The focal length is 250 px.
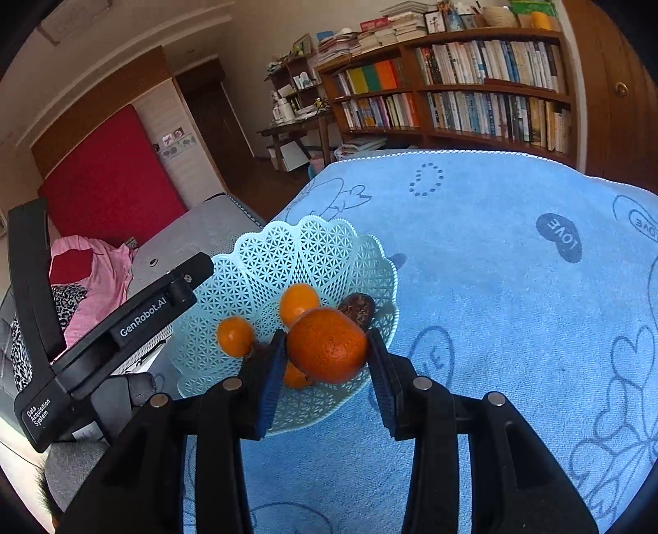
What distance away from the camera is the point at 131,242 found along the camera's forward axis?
2377 millimetres

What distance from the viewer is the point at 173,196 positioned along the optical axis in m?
2.674

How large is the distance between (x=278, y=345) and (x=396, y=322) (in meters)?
0.085

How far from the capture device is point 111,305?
1193 millimetres

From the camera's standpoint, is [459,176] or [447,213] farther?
[459,176]

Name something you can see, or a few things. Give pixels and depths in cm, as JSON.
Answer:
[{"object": "pale turquoise lattice basket", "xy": [288, 255], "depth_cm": 28.5}, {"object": "blue towel", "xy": [514, 268], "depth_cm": 20.0}]

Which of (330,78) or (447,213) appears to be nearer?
(447,213)

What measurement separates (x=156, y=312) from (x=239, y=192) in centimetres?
358.9

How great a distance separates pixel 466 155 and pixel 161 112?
12.018 ft

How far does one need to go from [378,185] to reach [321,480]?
1.238 feet

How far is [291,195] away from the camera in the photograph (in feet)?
8.264

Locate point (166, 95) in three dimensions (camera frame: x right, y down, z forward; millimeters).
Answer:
(-2129, -2333, 2245)

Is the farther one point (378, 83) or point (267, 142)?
point (267, 142)

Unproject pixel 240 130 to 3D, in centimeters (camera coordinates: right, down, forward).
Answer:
(-181.7, -293.3, 451.9)

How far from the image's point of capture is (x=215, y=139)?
13.893ft

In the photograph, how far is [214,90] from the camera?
151.51 inches

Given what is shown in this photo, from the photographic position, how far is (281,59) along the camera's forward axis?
1778 millimetres

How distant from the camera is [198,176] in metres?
2.965
